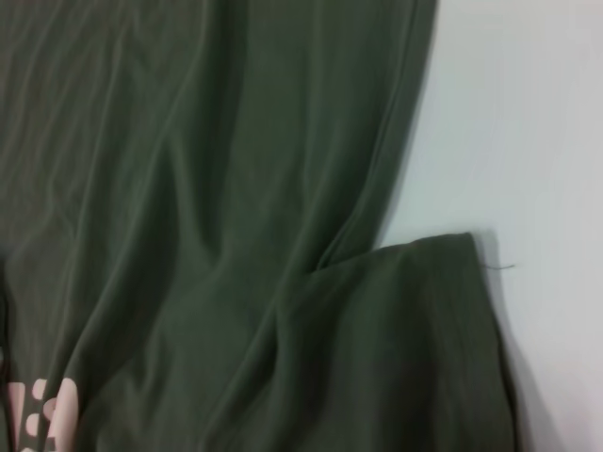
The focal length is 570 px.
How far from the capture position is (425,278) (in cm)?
21.2

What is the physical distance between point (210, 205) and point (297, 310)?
0.293 feet

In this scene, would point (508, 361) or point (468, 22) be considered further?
point (468, 22)

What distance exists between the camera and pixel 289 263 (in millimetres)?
251

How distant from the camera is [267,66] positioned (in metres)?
0.295

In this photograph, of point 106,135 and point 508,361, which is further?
point 106,135

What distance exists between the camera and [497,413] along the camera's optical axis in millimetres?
193

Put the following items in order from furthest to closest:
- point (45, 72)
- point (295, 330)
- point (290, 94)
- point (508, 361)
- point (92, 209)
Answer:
point (45, 72)
point (92, 209)
point (290, 94)
point (295, 330)
point (508, 361)

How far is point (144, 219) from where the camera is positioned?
12.44 inches

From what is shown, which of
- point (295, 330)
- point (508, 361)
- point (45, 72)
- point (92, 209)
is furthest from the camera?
point (45, 72)

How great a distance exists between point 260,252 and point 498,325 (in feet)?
0.369

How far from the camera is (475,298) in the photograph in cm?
20.5

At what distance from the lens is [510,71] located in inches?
8.79

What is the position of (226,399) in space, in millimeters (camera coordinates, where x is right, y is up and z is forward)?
(-35, -75, 249)

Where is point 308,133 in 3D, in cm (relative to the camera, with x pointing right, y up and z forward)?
(0.1, 4.5, 27.0)

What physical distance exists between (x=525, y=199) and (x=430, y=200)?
1.43 inches

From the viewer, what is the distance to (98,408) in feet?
0.970

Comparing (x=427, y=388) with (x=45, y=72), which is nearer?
(x=427, y=388)

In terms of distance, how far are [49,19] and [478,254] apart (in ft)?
1.338

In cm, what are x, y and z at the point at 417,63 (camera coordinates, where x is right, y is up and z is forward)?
(4.7, 7.1, 24.6)

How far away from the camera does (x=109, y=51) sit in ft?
1.295

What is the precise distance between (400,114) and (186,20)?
0.173 m

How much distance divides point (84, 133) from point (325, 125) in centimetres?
20.1
